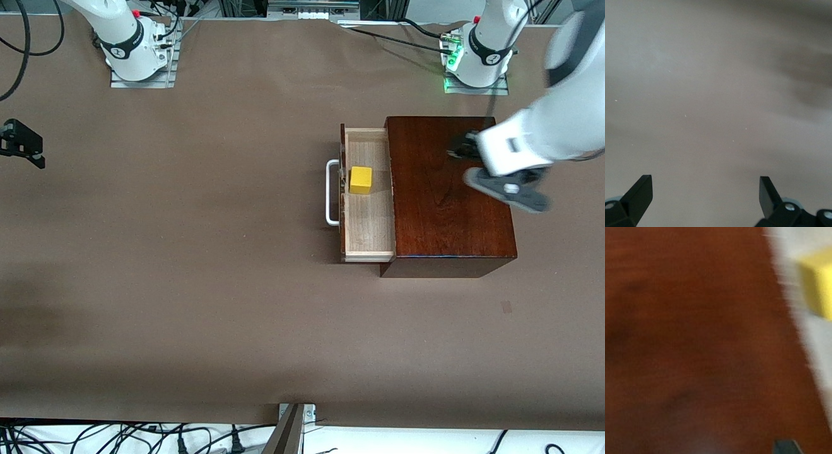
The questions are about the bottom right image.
Prompt: Point (794, 341) is how far from the camera? Measure in metres.
Response: 0.330

Prompt: Could you estimate how far point (732, 250) is from the camera? Measure in metres.
Response: 0.290

Prompt: What's the camera's distance to point (699, 311)? Measure in metres.
Response: 0.300

Prompt: Depth comparison between point (620, 254) and point (640, 441): which is farther?
Response: point (640, 441)

Prompt: Between point (708, 231) and point (797, 231), what's closest to the camera?
Response: point (708, 231)

